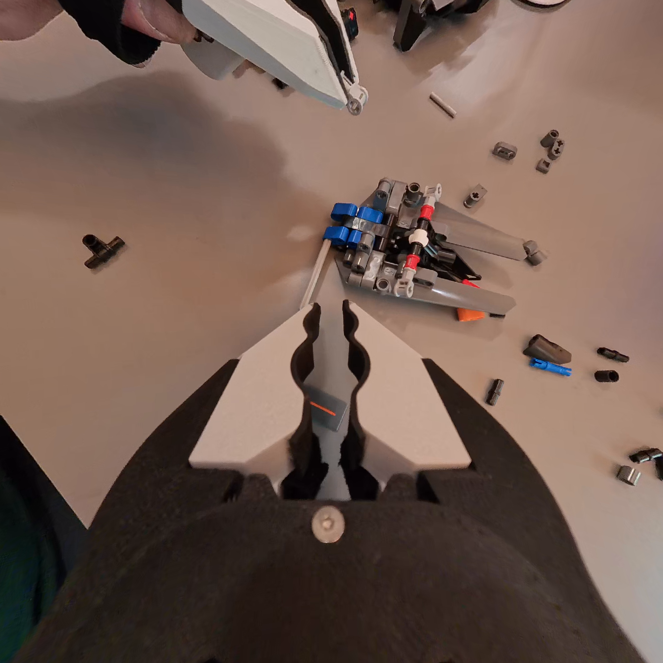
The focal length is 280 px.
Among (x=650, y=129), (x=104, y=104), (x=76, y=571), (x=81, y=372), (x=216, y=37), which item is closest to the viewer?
(x=76, y=571)

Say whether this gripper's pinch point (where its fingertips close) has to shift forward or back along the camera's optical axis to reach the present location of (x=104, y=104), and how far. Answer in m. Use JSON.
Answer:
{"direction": "forward", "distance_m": 0.030}

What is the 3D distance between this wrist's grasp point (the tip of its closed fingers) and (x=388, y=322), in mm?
40

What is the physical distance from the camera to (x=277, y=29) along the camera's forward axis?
0.322ft

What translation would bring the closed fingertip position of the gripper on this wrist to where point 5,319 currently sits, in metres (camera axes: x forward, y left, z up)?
(0.001, 0.181, -0.008)

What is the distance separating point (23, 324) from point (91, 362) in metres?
0.04

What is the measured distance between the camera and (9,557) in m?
0.15

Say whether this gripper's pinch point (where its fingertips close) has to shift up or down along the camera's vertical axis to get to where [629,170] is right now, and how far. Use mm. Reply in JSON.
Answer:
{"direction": "up", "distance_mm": 103}

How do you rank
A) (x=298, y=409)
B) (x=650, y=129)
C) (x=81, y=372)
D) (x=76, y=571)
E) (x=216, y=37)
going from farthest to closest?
(x=650, y=129) > (x=81, y=372) > (x=216, y=37) > (x=298, y=409) > (x=76, y=571)

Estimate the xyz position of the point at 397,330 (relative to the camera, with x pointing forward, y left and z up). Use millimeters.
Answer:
(170, -40, 1)

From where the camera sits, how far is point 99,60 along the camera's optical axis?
188 mm

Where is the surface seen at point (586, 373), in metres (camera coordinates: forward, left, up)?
(0.173, -0.159, -0.026)

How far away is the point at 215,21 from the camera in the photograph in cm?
9.4

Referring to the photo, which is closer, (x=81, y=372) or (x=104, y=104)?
(x=81, y=372)

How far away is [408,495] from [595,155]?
28.2 cm

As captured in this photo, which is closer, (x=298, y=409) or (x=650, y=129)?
(x=298, y=409)

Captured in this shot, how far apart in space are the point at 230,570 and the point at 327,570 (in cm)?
1.5

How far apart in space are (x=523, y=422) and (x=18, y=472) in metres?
0.29

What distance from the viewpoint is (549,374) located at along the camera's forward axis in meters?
0.17

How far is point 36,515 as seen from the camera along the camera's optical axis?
0.16 meters

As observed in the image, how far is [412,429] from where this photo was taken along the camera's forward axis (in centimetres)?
7.1

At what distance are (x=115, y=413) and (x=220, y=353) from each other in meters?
0.06

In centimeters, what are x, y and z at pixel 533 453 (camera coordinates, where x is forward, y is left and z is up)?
(16.2, -11.7, -7.1)

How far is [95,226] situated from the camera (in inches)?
6.60

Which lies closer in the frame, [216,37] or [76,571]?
[76,571]

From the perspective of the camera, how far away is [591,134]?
0.21 meters

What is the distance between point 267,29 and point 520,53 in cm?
23.5
